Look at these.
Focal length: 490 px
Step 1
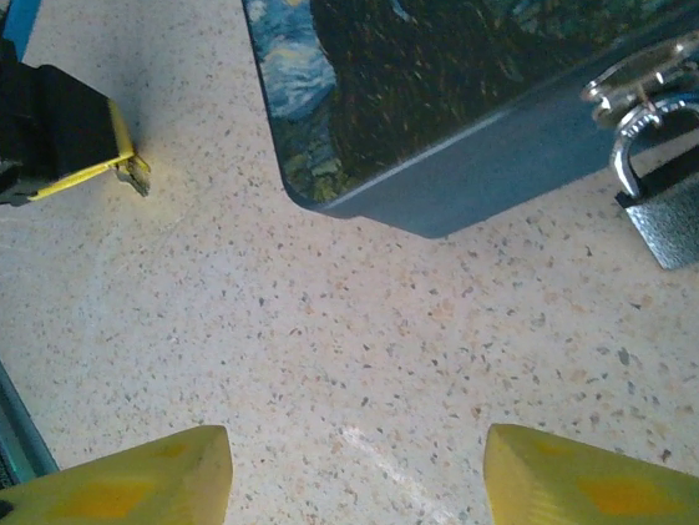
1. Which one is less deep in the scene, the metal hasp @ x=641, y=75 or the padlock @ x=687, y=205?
The metal hasp is the nearer one.
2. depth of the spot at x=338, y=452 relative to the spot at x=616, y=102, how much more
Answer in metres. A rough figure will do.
by 0.09 m
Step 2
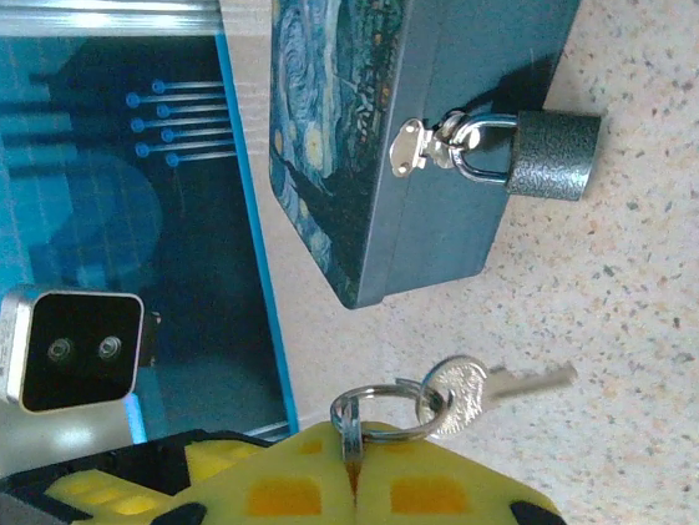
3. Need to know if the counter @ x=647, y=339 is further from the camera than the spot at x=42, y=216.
No
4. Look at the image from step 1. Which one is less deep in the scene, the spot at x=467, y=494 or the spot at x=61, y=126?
The spot at x=467, y=494.
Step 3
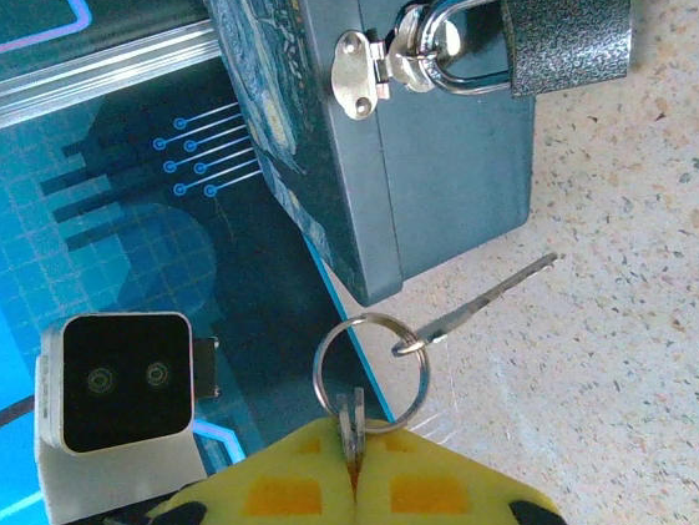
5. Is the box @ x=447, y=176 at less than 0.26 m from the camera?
Yes
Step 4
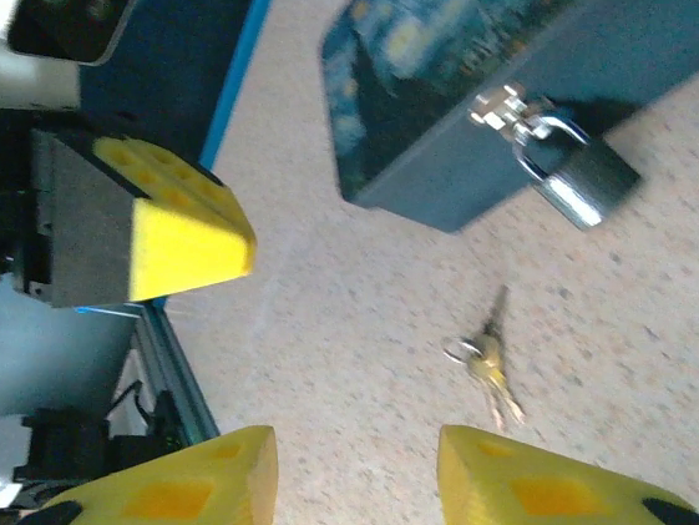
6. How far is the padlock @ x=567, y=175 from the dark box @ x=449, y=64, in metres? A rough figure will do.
Somewhere around 0.07 m.
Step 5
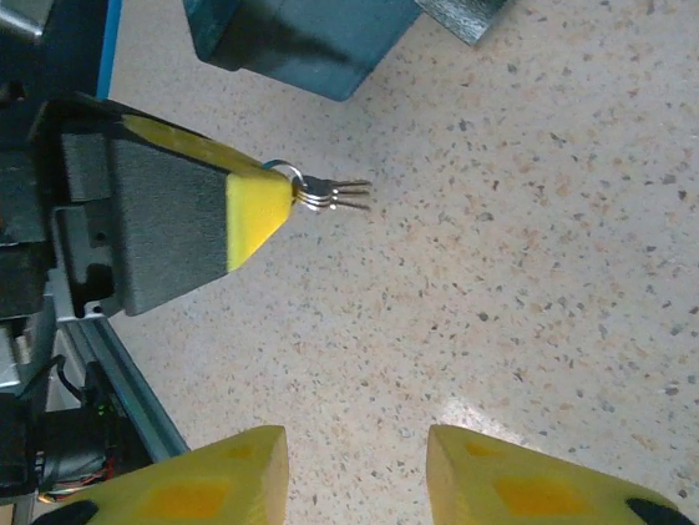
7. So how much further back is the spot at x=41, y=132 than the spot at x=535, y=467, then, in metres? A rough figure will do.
Looks like 0.06 m.
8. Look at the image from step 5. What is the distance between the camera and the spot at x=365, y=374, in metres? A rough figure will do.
0.22 m from the camera.
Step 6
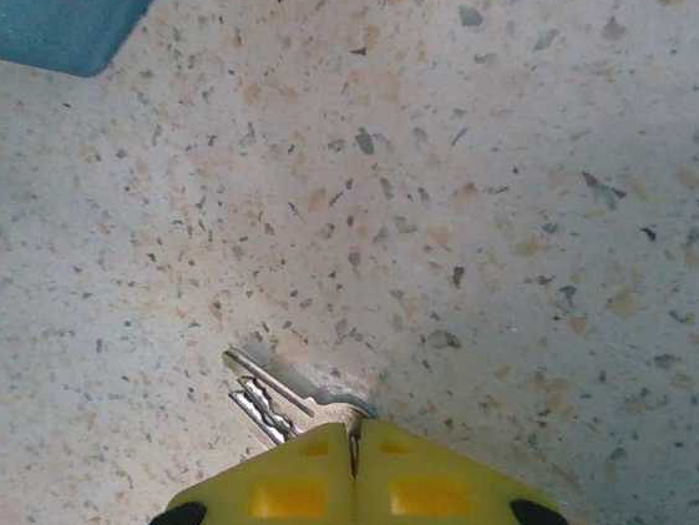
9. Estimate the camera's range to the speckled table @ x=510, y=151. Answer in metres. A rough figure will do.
It's 0.08 m away.
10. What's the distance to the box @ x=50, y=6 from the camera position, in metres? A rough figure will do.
Looks like 0.10 m.
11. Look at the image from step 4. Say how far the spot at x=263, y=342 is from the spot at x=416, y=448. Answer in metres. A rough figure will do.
It comes to 0.20 m.
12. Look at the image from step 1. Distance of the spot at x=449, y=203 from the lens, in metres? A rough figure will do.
I'd estimate 0.15 m.
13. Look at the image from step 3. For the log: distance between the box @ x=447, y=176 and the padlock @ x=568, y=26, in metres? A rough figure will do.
Approximately 0.06 m.
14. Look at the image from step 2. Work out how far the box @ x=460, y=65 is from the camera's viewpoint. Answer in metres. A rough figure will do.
I'd say 0.17 m.
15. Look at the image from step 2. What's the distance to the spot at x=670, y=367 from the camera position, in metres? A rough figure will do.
About 0.17 m from the camera.
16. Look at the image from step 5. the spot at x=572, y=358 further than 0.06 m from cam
Yes
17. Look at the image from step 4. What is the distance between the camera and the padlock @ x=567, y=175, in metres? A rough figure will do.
It's 0.20 m away.
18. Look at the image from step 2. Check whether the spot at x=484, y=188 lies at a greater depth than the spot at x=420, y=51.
Yes
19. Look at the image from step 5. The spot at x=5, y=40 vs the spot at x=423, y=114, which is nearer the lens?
Pretty sure it's the spot at x=423, y=114.
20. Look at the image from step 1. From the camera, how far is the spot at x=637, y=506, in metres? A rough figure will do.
Its depth is about 0.07 m.
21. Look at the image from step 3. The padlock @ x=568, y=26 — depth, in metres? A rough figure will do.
Estimated at 0.12 m.
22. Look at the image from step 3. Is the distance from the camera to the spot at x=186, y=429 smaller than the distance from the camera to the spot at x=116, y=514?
No
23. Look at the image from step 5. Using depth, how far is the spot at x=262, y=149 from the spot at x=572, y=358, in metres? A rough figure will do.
My estimate is 0.22 m.
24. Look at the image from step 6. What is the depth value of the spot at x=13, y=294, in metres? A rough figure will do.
Looks like 0.15 m.
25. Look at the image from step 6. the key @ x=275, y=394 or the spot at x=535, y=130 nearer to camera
The spot at x=535, y=130 is nearer the lens.
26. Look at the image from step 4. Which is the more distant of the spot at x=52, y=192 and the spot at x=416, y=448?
The spot at x=416, y=448, I'd say.
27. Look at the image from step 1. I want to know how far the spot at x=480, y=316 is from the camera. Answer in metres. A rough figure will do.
It's roughly 0.18 m from the lens.
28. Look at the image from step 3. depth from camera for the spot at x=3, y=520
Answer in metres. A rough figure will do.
The depth is 0.60 m.
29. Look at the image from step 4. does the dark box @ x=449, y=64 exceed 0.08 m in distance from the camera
Yes
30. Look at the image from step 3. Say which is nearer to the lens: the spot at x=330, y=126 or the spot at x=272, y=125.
Looks like the spot at x=330, y=126.
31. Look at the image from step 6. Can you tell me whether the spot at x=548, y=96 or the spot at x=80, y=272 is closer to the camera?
Looks like the spot at x=548, y=96.
